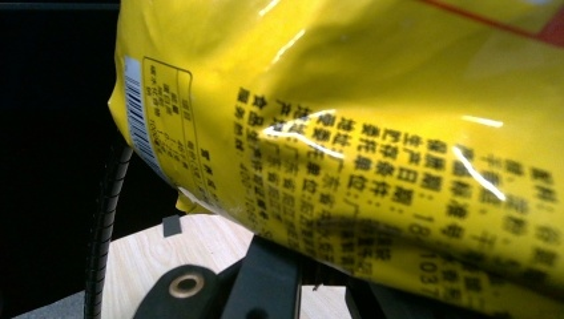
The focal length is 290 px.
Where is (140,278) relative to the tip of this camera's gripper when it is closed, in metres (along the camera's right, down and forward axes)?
(-0.151, 0.114, 0.177)

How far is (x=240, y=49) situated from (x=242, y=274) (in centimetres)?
4.7

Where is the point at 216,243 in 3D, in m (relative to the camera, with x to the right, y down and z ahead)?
(-0.075, 0.097, 0.332)

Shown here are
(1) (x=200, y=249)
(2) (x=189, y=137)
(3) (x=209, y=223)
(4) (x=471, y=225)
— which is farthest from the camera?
(3) (x=209, y=223)

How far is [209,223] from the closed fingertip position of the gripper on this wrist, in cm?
29.0

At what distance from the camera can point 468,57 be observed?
0.164ft

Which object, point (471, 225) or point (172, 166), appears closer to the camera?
point (471, 225)

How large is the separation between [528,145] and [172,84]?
69mm

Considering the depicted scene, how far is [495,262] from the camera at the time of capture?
0.152 ft

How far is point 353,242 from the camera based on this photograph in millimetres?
57

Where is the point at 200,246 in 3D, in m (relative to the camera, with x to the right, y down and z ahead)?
(-0.093, 0.100, 0.329)

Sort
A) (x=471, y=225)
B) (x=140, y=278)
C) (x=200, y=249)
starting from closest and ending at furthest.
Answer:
(x=471, y=225) < (x=140, y=278) < (x=200, y=249)

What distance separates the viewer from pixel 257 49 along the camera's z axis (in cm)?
5.6

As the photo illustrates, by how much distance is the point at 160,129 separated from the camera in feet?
0.235

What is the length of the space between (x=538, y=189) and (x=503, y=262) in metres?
0.013

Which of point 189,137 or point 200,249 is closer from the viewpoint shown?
point 189,137

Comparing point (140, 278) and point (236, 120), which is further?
point (140, 278)

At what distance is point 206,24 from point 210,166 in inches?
1.21

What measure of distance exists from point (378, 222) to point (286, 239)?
0.86 inches

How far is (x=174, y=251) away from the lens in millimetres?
325

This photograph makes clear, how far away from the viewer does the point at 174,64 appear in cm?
6.3

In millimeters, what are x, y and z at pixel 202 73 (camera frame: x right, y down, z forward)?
(-17, -18, 61)

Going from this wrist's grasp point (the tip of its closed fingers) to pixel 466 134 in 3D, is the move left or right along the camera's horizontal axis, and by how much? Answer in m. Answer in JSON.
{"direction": "right", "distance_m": 0.023}

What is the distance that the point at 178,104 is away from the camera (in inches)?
2.56

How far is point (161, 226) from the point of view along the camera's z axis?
0.377 meters

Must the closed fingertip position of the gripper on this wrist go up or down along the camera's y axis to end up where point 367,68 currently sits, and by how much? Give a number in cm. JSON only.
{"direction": "up", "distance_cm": 2.3}
